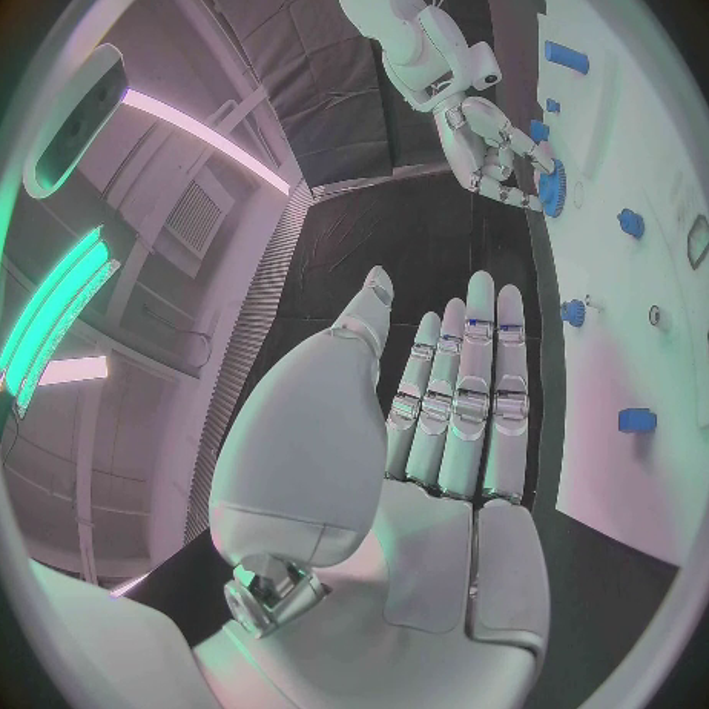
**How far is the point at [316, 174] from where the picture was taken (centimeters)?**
118.5

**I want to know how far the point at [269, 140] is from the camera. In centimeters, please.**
192.4

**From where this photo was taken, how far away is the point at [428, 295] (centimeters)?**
75.7

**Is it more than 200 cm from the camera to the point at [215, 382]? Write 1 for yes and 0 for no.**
0

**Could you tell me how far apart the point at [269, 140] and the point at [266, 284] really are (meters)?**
1.741

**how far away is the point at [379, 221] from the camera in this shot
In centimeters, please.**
100.4

